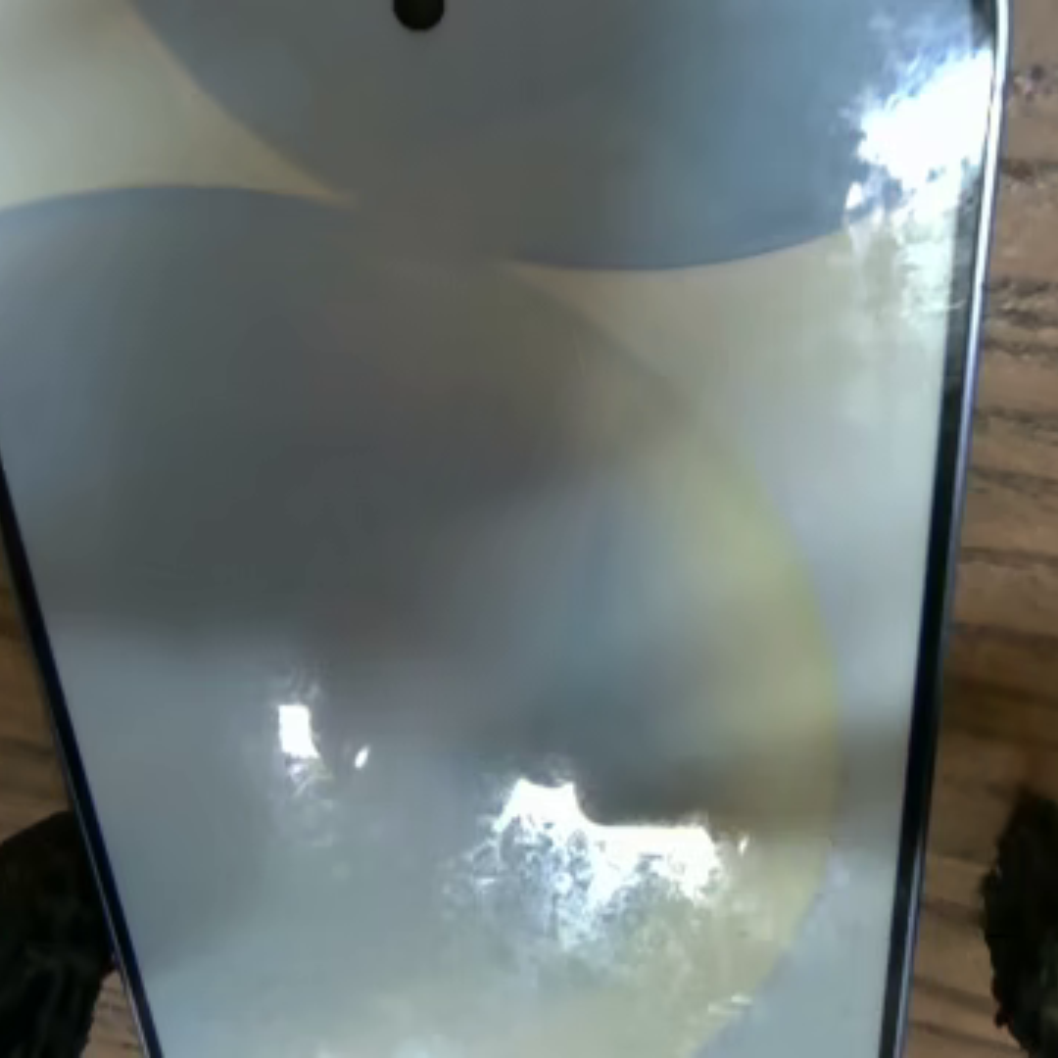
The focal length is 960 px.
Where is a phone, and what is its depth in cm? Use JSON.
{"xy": [459, 295], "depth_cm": 7.4}
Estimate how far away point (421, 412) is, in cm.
7.8
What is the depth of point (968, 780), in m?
0.092
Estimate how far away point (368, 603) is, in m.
0.084
